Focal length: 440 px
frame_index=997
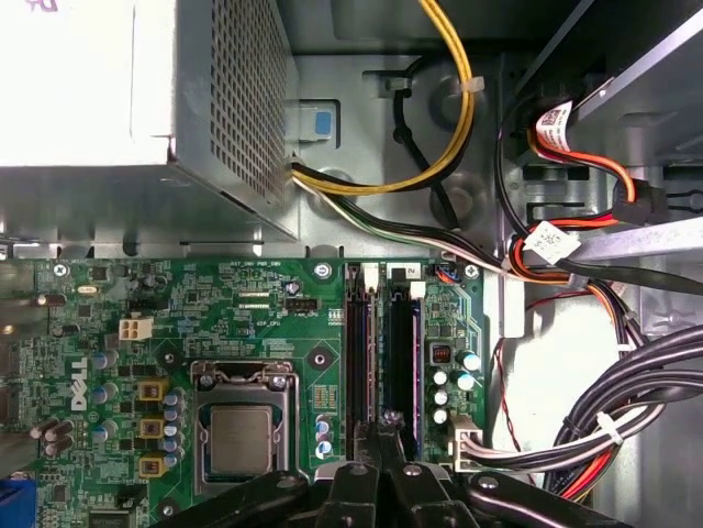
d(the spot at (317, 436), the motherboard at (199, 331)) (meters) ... 0.078
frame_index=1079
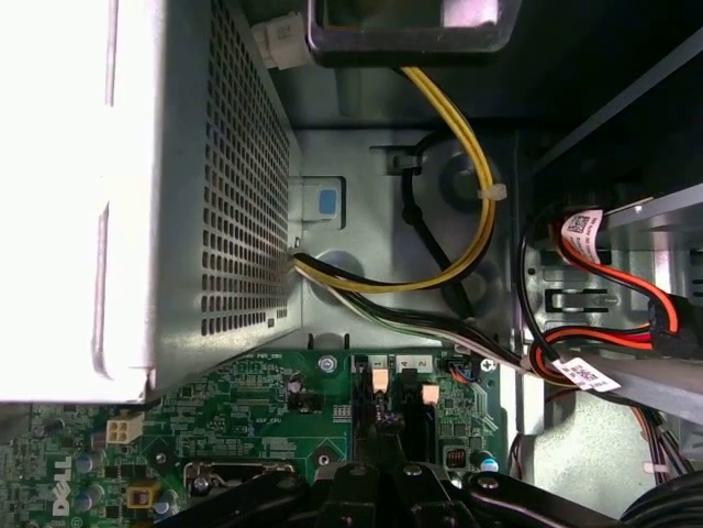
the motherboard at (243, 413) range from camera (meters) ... 0.200
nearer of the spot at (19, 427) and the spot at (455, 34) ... spot at (455, 34)
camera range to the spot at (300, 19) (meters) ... 0.125
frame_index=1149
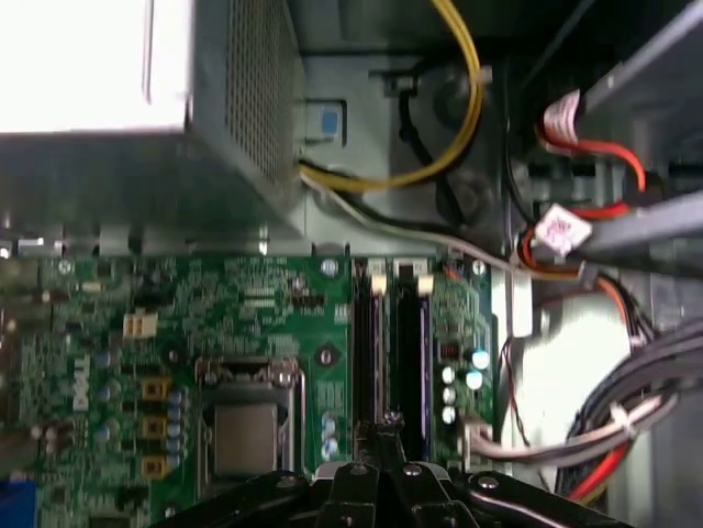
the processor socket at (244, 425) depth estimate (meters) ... 0.205
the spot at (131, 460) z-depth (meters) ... 0.210
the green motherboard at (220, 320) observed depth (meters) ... 0.214
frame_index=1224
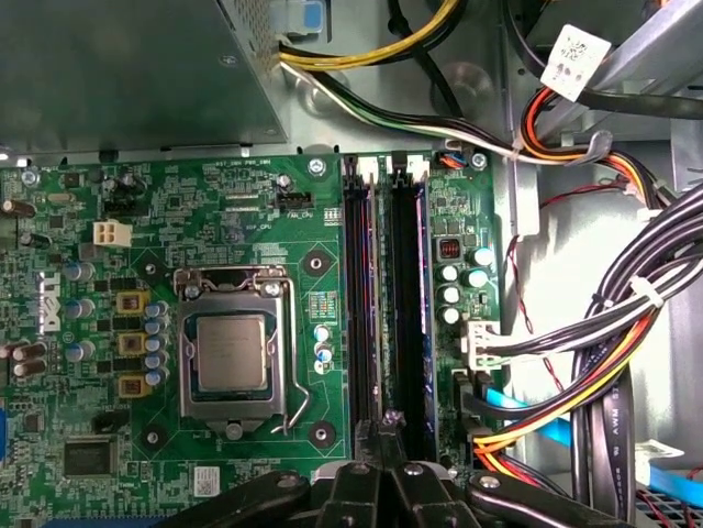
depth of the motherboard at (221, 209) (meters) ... 0.197
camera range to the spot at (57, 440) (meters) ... 0.193
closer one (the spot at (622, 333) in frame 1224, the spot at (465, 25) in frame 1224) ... spot at (622, 333) in frame 1224
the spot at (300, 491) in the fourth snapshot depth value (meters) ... 0.098
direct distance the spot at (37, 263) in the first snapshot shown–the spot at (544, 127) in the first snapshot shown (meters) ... 0.243
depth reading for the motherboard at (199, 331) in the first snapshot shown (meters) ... 0.216
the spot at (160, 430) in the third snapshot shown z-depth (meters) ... 0.205
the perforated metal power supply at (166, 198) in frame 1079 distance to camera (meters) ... 0.065
